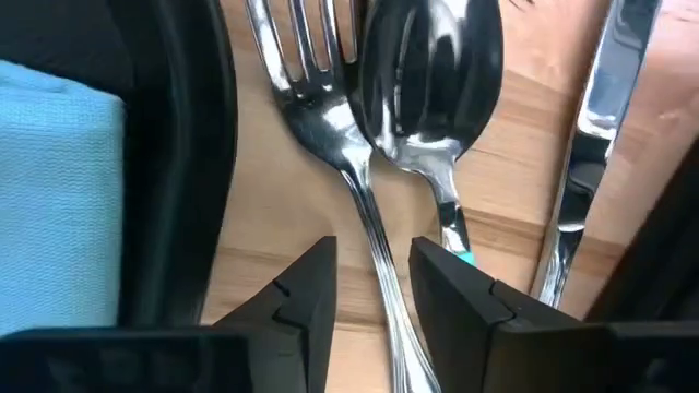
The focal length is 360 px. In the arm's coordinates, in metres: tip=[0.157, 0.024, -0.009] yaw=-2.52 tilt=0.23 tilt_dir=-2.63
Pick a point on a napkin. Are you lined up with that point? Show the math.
Napkin: pixel (55, 187)
Going straight down, the gripper lands at: (381, 253)
Gap right in the image: about -0.077 m
Gap up in the image: about 0.031 m
Image right, in the arm's axes = (cos(yaw), sin(yaw)) = (cos(-2.52), sin(-2.52)) = (-0.813, -0.582)
Image up, in the arm's axes = (-sin(yaw), cos(yaw)) = (0.582, -0.813)
Move = gap right * image right + gap up * image up = -0.077 * (-0.813, -0.582) + 0.031 * (0.582, -0.813) = (0.081, 0.020) m
New position = tip + move = (0.157, 0.024) + (0.081, 0.020) = (0.238, 0.044) m
Distance to move = sqrt(0.081^2 + 0.020^2) = 0.083 m
Lined up (within 0.02 m)? 0.083 >= 0.02, so no
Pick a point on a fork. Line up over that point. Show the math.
Fork: pixel (317, 109)
Going straight down, the gripper lands at: (381, 253)
Gap right in the image: about -0.018 m
Gap up in the image: about 0.044 m
Image right, in the arm's axes = (cos(yaw), sin(yaw)) = (cos(-2.52), sin(-2.52)) = (-0.813, -0.582)
Image up, in the arm's axes = (-sin(yaw), cos(yaw)) = (0.582, -0.813)
Move = gap right * image right + gap up * image up = -0.018 * (-0.813, -0.582) + 0.044 * (0.582, -0.813) = (0.040, -0.025) m
New position = tip + move = (0.157, 0.024) + (0.040, -0.025) = (0.197, -0.001) m
Distance to move = sqrt(0.040^2 + (-0.025)^2) = 0.047 m
Lined up before the move (within 0.02 m)? 0.047 >= 0.02, so no
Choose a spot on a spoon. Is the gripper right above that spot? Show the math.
Spoon: pixel (430, 66)
Going straight down, the gripper lands at: (381, 253)
Gap right in the image: about 0.011 m
Gap up in the image: about 0.055 m
Image right, in the arm's axes = (cos(yaw), sin(yaw)) = (cos(-2.52), sin(-2.52)) = (-0.813, -0.582)
Image up, in the arm's axes = (-sin(yaw), cos(yaw)) = (0.582, -0.813)
Move = gap right * image right + gap up * image up = 0.011 * (-0.813, -0.582) + 0.055 * (0.582, -0.813) = (0.023, -0.051) m
New position = tip + move = (0.157, 0.024) + (0.023, -0.051) = (0.180, -0.027) m
Distance to move = sqrt(0.023^2 + (-0.051)^2) = 0.056 m
Lined up (within 0.02 m)? 0.056 >= 0.02, so no
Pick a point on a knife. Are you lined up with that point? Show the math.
Knife: pixel (591, 109)
Going straight down, the gripper lands at: (381, 253)
Gap right in the image: about 0.066 m
Gap up in the image: about 0.042 m
Image right, in the arm's axes = (cos(yaw), sin(yaw)) = (cos(-2.52), sin(-2.52)) = (-0.813, -0.582)
Image up, in the arm's axes = (-sin(yaw), cos(yaw)) = (0.582, -0.813)
Move = gap right * image right + gap up * image up = 0.066 * (-0.813, -0.582) + 0.042 * (0.582, -0.813) = (-0.029, -0.073) m
New position = tip + move = (0.157, 0.024) + (-0.029, -0.073) = (0.128, -0.049) m
Distance to move = sqrt((-0.029)^2 + (-0.073)^2) = 0.079 m
Lined up (within 0.02 m)? 0.079 >= 0.02, so no
